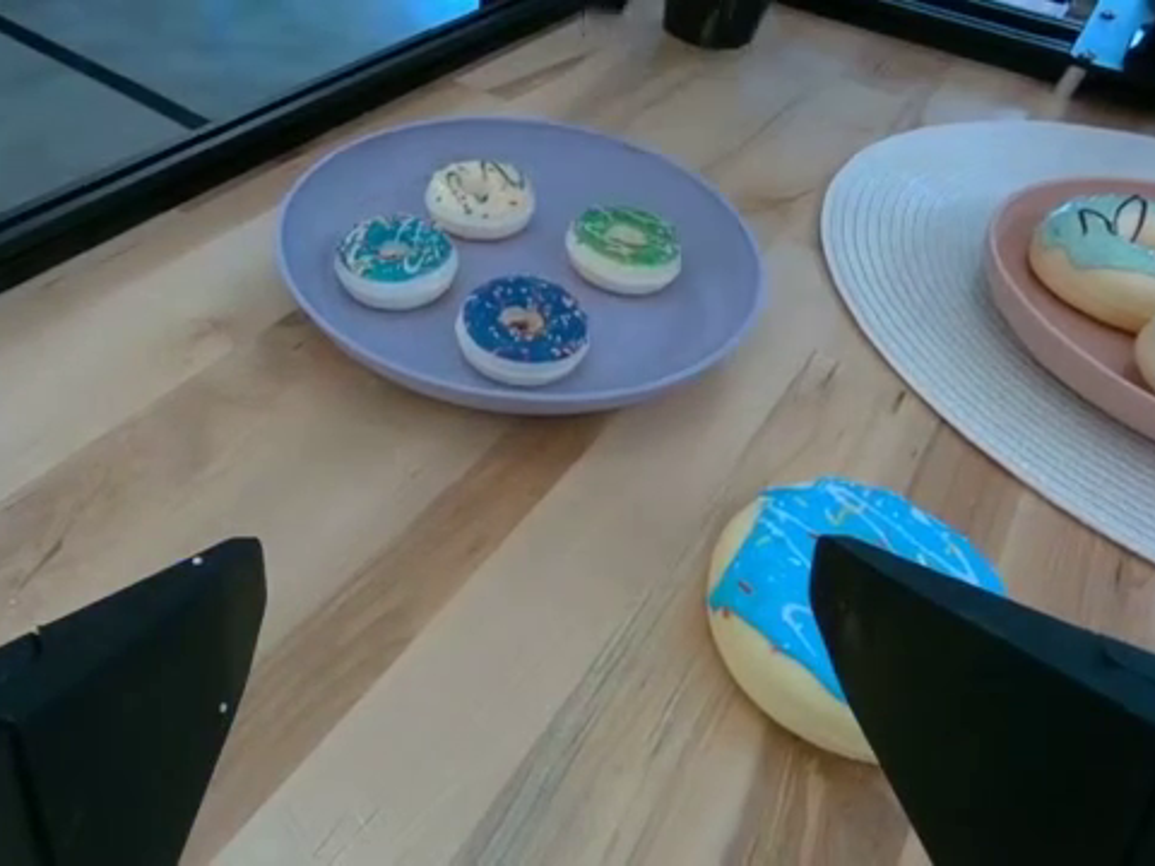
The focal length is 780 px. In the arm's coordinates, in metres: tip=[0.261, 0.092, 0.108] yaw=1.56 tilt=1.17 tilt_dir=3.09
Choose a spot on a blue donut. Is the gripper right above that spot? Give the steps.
Blue donut: pixel (776, 578)
Where the gripper would land: (474, 854)
Offset right in the image ≈ 0.075 m
Offset up in the image ≈ 0.059 m
Image right, in the arm's axes = (cos(yaw), sin(yaw)) = (cos(1.56), sin(1.56)) = (0.011, 1.000)
Image up, in the arm's axes = (-sin(yaw), cos(yaw)) = (-1.000, 0.011)
Move = offset right · image right + offset up · image up = 0.075 · (0.011, 1.000) + 0.059 · (-1.000, 0.011) = (-0.058, 0.076) m
Goal = tip + move = (0.261, 0.092) + (-0.058, 0.076) = (0.203, 0.168) m
Distance to move = √((-0.058)² + 0.076²) = 0.096 m
Lined up (within 0.02 m)? 0.096 ≥ 0.02, so no
